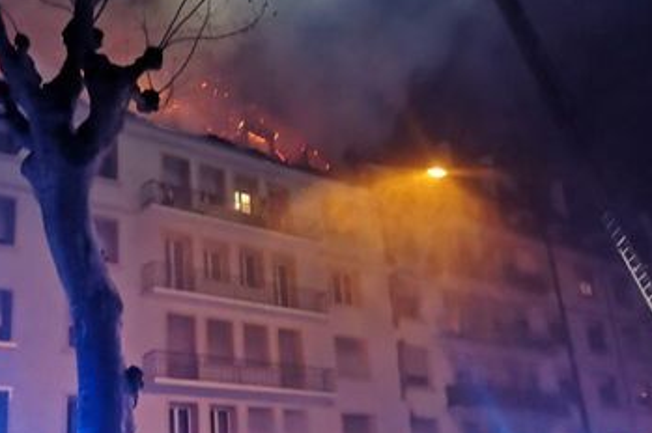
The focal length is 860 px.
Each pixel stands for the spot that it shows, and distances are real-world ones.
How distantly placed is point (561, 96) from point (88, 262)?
42.9 ft

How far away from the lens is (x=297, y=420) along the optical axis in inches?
1200

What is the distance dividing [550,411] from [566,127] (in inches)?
1008

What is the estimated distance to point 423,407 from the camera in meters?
35.2

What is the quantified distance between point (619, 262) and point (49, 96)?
46130 millimetres

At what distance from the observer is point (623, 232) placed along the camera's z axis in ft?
53.3

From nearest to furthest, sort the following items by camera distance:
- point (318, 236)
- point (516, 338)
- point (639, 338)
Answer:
point (318, 236) → point (516, 338) → point (639, 338)

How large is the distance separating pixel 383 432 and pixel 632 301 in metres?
23.5

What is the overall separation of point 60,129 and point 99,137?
0.37 meters

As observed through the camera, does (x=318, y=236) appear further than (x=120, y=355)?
Yes

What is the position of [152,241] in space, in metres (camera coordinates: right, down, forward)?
(-5.74, 0.83, 28.08)

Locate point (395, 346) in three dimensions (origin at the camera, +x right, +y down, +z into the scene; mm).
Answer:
(2759, 5228, 34959)

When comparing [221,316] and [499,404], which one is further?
[499,404]

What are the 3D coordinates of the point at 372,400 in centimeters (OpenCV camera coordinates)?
(177, 705, 3323)

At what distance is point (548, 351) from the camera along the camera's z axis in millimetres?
42350

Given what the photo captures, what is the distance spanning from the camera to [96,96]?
8170mm

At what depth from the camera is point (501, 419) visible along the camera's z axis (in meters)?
38.2

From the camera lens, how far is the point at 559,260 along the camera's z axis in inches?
1854

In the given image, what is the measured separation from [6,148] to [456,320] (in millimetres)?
21388

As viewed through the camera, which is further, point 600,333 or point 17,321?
point 600,333

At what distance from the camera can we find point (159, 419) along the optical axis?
26.2 metres

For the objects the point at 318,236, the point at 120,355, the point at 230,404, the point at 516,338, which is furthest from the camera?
the point at 516,338

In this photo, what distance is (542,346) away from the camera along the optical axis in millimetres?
42105
